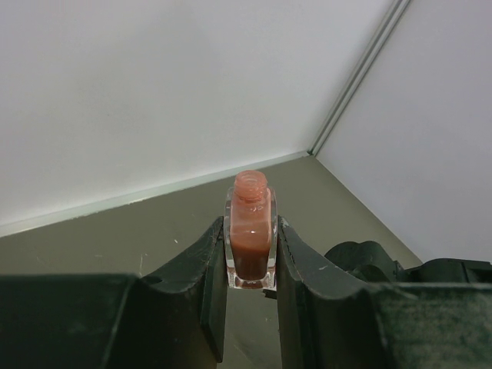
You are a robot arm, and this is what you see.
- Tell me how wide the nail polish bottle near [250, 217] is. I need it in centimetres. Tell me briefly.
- The true width of the nail polish bottle near [250, 217] is 1.9 cm.
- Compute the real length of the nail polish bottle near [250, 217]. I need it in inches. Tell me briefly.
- Taking its longest dimension, the nail polish bottle near [250, 217] measures about 1.9 in.
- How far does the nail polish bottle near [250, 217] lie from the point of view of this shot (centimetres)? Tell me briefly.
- From the lens, the nail polish bottle near [250, 217] is about 11.3 cm away.
